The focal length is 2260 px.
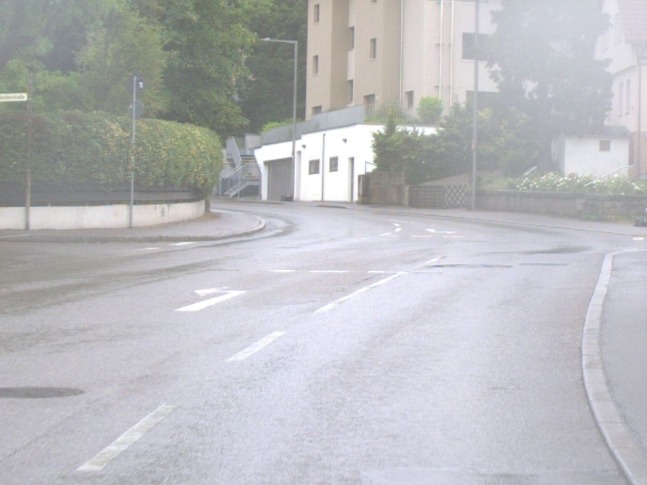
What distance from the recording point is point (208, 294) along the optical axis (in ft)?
83.3

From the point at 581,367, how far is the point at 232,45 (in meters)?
56.8

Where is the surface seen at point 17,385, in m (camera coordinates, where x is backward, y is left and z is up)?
(-15.09, 2.04, -0.94)

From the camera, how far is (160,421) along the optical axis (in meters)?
12.9

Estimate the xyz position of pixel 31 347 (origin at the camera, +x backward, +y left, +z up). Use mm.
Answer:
(-18257, 2356, -839)

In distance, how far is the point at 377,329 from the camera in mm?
19976

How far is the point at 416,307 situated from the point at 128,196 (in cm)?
2443

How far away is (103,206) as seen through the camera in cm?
4585

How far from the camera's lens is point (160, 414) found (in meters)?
13.4

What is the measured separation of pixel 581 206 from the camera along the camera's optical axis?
76.2 m

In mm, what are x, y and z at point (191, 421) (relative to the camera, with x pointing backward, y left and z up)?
(-12974, 753, -1018)

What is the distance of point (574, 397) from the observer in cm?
1437

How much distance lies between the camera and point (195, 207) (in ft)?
182

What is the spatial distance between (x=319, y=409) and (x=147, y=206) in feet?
113

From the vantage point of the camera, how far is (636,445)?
1188cm

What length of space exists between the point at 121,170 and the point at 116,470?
3555cm
